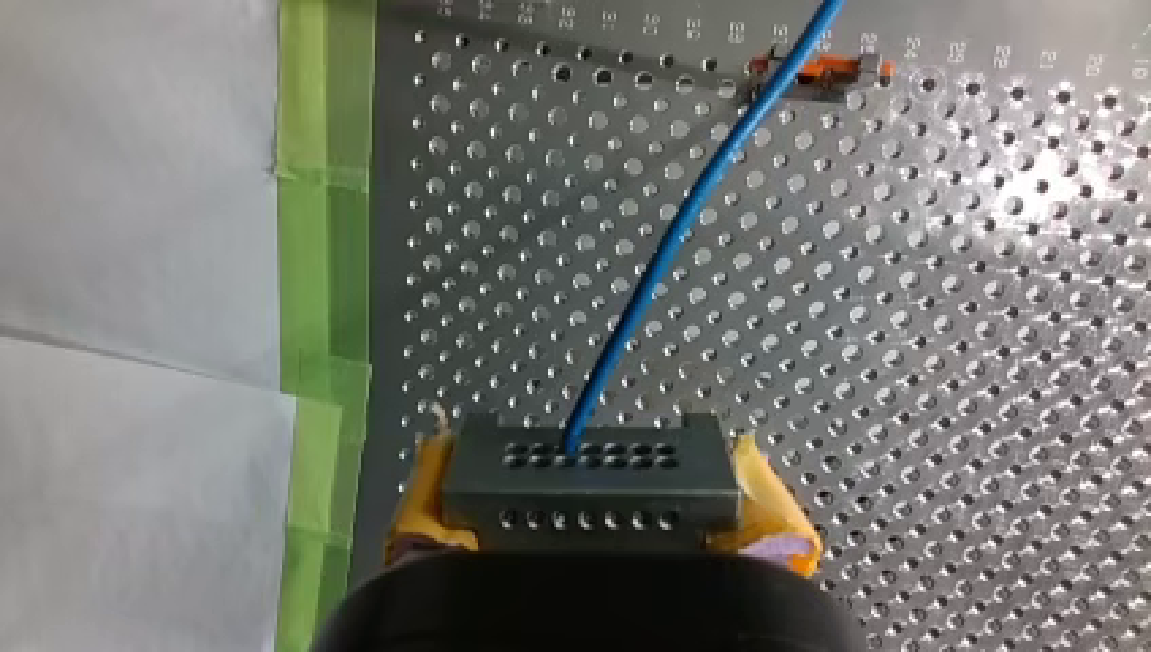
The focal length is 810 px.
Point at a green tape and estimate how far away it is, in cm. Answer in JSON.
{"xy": [329, 33], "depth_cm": 40.6}
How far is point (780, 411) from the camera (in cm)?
42.7
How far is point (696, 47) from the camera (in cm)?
38.7
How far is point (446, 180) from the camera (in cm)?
41.8
